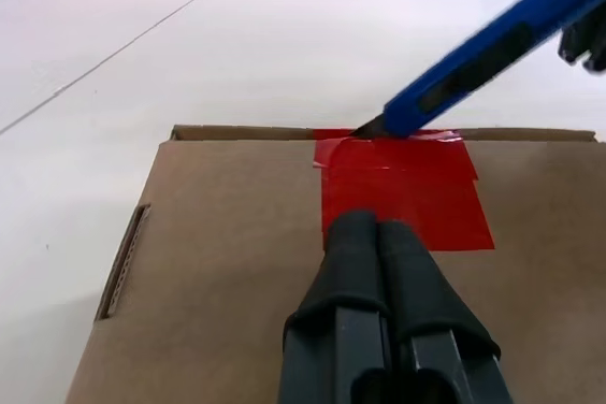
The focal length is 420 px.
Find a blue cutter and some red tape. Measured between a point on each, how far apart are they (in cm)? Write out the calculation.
Blue cutter: pixel (502, 48), depth ≈ 13.2 cm
Red tape: pixel (400, 188), depth ≈ 12.7 cm
Offset across the image ≈ 5.5 cm
Depth offset = 13.2 - 12.7 = 0.5 cm
Total distance = √(offset across the image² + depth offset²) = √(5.5² + 0.5²) = 5.5 cm
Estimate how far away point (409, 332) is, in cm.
6.1
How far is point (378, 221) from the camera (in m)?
0.107
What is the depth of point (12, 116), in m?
0.241
